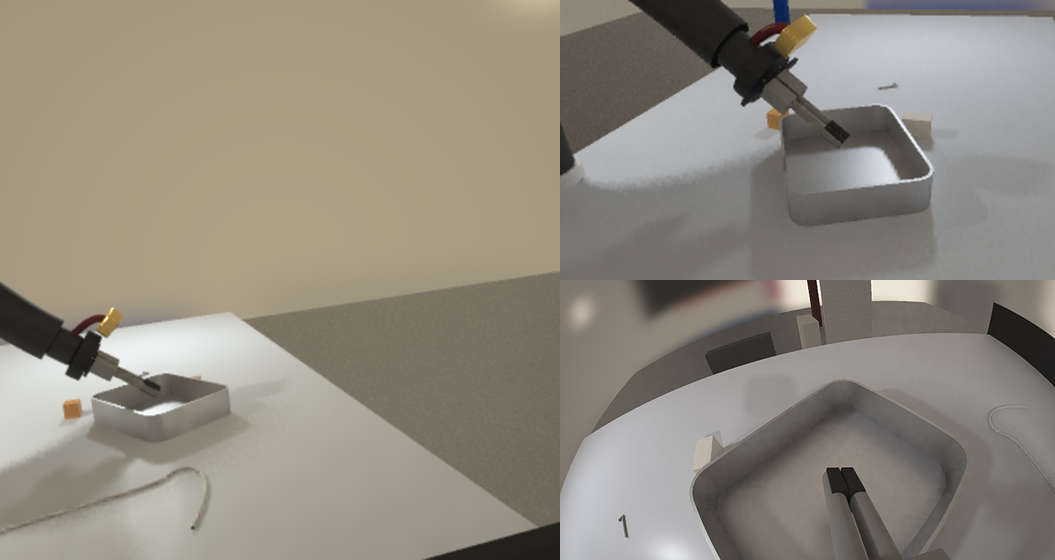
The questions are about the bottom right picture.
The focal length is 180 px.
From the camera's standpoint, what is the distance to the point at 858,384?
200 millimetres

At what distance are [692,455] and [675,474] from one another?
0.128ft

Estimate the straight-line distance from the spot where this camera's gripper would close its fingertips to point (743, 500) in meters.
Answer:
0.10

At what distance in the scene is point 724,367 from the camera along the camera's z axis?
1664mm

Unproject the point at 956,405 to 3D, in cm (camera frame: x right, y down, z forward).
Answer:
(22.4, -2.2, 21.4)

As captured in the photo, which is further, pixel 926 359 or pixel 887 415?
pixel 926 359

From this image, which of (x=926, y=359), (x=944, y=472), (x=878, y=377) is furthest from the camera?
(x=926, y=359)

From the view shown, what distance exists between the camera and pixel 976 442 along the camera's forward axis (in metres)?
0.17

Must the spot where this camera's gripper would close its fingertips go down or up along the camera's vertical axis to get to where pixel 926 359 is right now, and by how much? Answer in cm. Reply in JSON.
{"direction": "up", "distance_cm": 16.4}

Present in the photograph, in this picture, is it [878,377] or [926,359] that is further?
[926,359]

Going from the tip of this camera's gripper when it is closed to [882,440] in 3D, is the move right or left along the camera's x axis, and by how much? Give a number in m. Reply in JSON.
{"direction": "right", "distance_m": 0.061}

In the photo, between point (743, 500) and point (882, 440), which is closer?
point (743, 500)

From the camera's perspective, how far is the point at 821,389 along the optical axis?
202 millimetres

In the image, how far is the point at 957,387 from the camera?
0.784 ft

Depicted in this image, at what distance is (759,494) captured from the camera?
17.0cm

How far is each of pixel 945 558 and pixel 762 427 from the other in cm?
16.9

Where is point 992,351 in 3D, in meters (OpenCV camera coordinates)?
(0.560, -0.207, 0.324)

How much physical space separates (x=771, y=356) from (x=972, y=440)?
1.76 m

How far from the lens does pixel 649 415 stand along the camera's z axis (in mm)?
325

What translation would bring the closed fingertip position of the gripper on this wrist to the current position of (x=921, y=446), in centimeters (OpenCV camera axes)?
(9.9, -1.4, 4.2)

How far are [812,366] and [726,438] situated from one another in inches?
7.79

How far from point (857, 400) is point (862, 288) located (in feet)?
4.75

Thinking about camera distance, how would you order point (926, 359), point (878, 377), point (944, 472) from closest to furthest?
1. point (944, 472)
2. point (878, 377)
3. point (926, 359)

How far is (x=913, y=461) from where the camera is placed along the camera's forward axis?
16.9 centimetres

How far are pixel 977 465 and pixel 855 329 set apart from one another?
1.54 metres

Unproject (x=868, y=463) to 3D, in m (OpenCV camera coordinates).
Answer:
(0.062, 0.045, 0.177)

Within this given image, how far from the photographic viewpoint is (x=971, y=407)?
0.20 m
